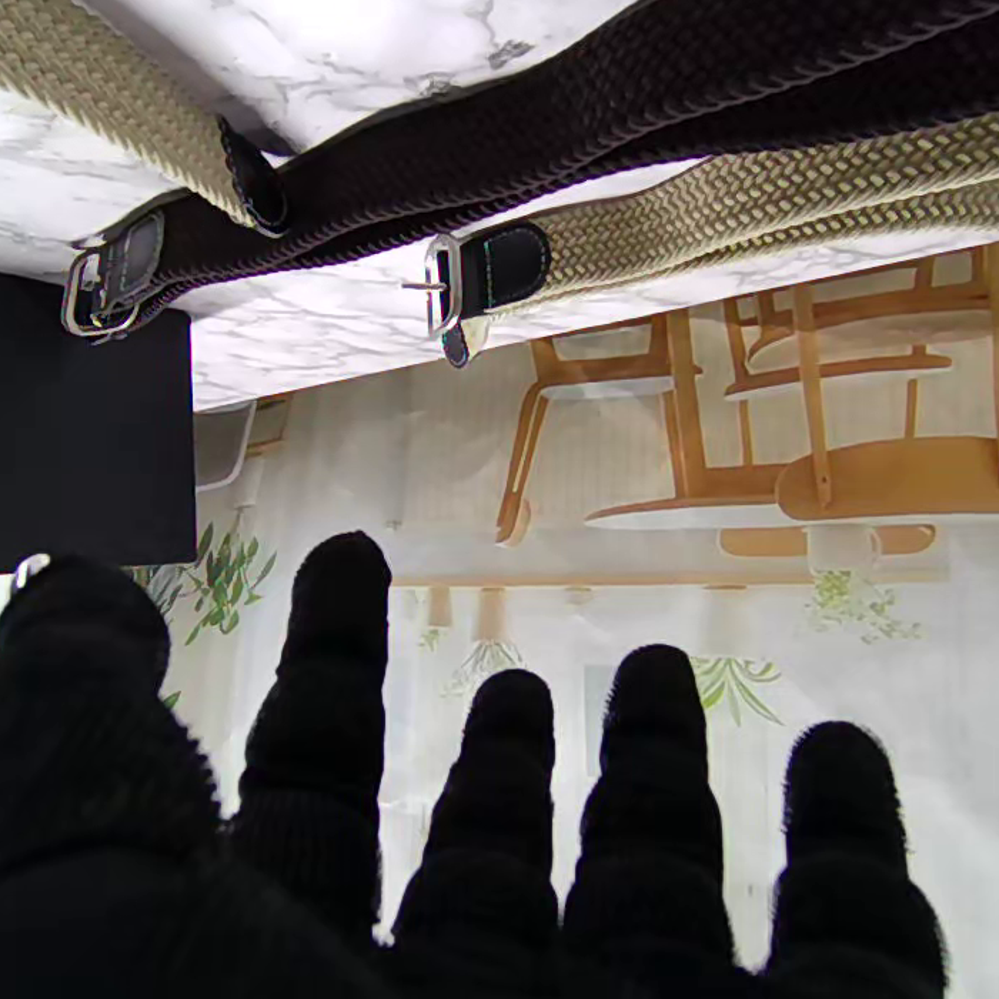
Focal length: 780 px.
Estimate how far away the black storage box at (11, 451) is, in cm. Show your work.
True span ≈ 13.9 cm
Edges: (7, 274), (15, 562)
Span in the image = √((15 - 7)² + (562 - 274)²) = 288 px
Depth = focal length · true span / span in the image = 780 · 13.9 / 288 = 37.6 cm
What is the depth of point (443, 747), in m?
0.72
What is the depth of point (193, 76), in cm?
22.1
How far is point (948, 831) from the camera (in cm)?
53.1
